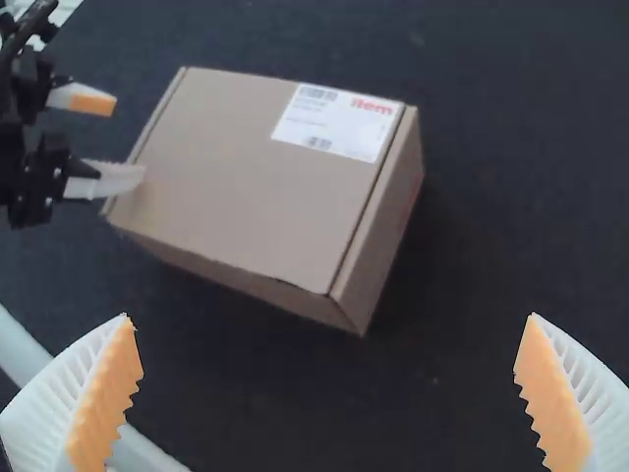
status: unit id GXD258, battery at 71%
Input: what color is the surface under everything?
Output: black or very dark
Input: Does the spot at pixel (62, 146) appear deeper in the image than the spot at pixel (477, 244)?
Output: no
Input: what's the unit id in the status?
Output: the unit id is GXD258.
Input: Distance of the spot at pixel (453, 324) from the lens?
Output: It's about 0.34 m away.
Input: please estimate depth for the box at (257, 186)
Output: 0.32 m from the camera.
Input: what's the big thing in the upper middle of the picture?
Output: it's a closed cardboard box.
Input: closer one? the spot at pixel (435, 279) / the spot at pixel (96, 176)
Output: Looks like the spot at pixel (96, 176).
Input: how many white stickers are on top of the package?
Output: there's one white sticker.
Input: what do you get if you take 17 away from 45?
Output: 45 minus 17 is 28.
